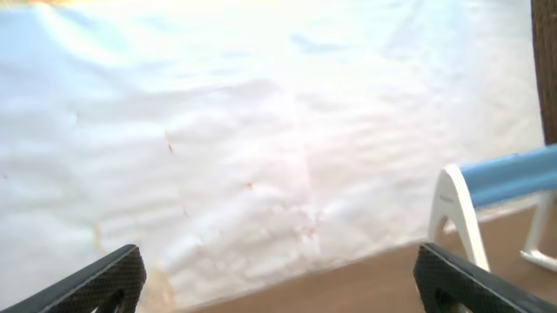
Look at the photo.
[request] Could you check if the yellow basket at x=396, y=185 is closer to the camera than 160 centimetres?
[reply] I can't see the yellow basket here.
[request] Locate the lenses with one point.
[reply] I can't find the lenses in this picture.
[request] What distance separates the pale wrinkled wall at x=261, y=130 from point x=234, y=100?
[reply] ~9.4 centimetres
